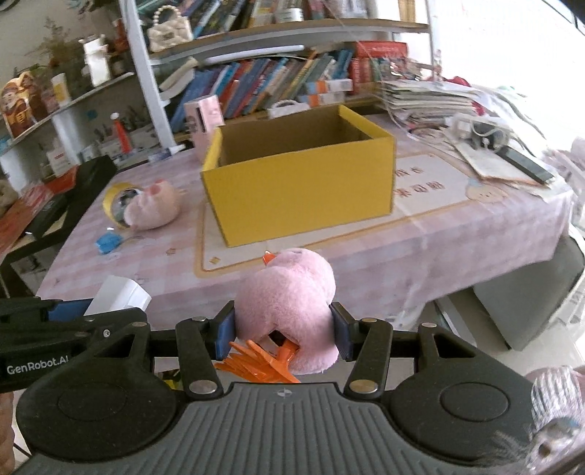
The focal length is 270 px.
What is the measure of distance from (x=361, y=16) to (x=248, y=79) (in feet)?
1.38

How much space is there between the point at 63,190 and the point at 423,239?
93.9cm

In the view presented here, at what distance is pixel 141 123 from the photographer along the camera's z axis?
0.87 metres

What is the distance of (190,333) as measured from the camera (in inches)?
3.31

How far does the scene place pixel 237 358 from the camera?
10.7 centimetres

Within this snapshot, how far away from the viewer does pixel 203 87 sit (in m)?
0.75

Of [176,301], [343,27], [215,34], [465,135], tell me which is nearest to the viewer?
[176,301]

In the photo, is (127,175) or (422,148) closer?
(422,148)

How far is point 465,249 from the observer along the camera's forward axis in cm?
36.6

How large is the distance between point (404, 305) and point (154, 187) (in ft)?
1.53

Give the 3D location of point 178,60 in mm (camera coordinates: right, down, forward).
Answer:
(-350, -619, 727)

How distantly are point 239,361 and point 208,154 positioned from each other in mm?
305

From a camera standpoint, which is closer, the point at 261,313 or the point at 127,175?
the point at 261,313

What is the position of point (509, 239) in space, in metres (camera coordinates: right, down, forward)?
(0.417, -0.006, 0.373)

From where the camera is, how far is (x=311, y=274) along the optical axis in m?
0.13

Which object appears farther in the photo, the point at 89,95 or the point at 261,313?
the point at 89,95

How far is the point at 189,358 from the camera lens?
69 millimetres

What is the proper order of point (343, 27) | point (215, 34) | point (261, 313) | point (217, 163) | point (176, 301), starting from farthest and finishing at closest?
point (343, 27) > point (215, 34) > point (217, 163) > point (176, 301) > point (261, 313)

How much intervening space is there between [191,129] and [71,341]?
59.3 centimetres

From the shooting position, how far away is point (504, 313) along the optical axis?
79.4 centimetres

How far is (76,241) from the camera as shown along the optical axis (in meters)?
0.48

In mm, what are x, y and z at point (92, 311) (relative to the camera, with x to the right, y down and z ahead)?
(-131, 48, 152)

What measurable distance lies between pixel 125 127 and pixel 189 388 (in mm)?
1079
